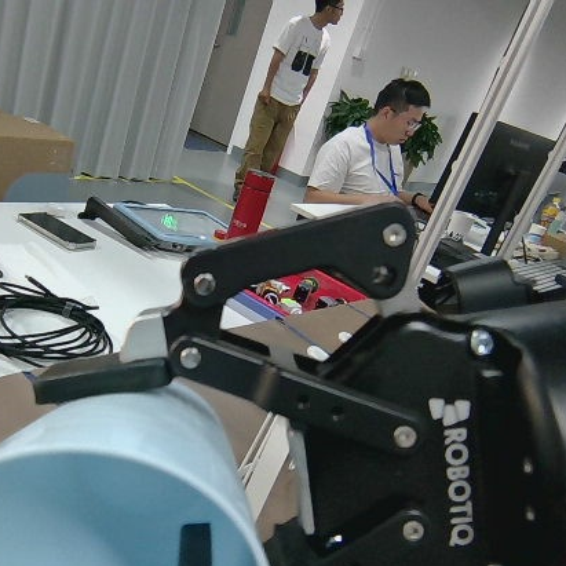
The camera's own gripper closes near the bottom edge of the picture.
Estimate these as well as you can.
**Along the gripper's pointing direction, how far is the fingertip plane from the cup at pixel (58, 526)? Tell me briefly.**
16 millimeters along the approach axis.

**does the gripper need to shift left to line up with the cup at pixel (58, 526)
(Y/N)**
Y

